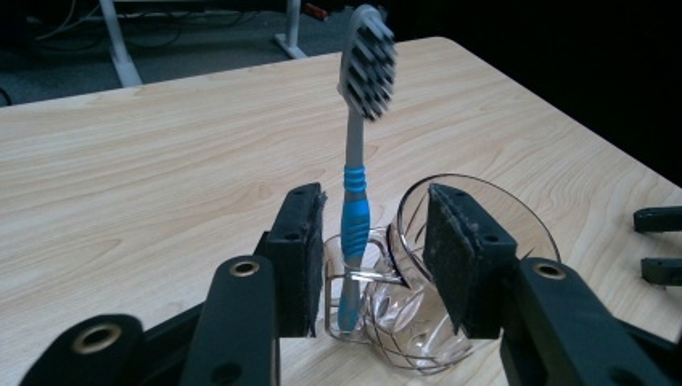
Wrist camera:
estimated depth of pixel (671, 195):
384 millimetres
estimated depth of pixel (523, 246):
180 millimetres
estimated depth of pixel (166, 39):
1601 millimetres
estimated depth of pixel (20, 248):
218 millimetres
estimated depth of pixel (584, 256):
300 millimetres
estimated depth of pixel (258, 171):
298 millimetres
